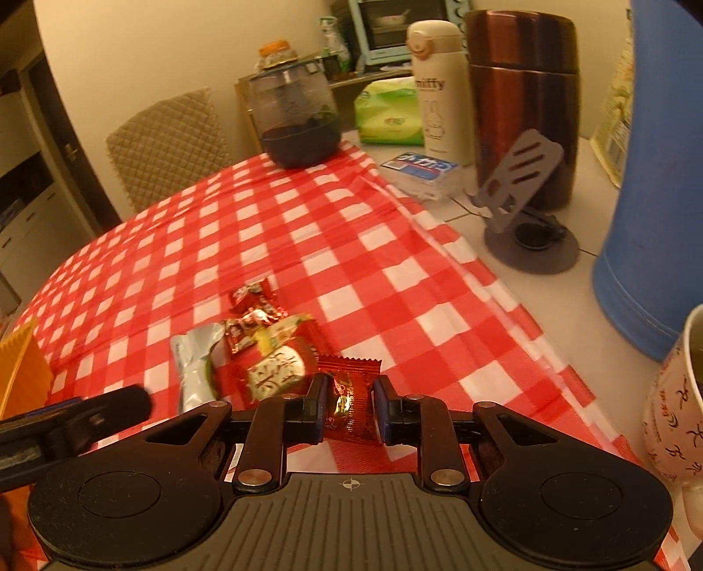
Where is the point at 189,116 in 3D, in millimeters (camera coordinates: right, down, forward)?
(-561, -654, 908)

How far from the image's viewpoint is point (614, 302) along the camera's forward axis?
0.176m

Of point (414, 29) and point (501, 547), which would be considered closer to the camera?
point (501, 547)

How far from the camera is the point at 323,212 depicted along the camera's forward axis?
345 millimetres

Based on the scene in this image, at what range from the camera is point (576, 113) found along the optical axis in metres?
0.211

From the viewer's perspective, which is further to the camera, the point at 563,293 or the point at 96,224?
the point at 96,224

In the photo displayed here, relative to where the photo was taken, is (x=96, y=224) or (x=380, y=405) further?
(x=96, y=224)

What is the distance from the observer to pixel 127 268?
1.277 feet

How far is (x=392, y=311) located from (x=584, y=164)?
371mm

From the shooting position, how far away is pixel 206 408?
0.285 feet

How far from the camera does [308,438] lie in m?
0.090

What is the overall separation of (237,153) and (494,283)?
4.294ft

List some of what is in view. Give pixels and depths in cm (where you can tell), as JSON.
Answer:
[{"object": "silver packet", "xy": [193, 369], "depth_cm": 20.3}, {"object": "patterned mug", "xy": [676, 395]}, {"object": "red-and-white snack", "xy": [277, 371], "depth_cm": 18.3}, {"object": "red candy wrapper", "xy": [349, 403], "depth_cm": 12.7}]

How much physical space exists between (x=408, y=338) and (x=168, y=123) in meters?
1.164

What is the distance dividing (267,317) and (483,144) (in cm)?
27.2

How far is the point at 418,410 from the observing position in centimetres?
9.4

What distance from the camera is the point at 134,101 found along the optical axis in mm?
930

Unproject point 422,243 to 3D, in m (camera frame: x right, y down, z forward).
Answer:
(0.061, -0.051, 0.272)
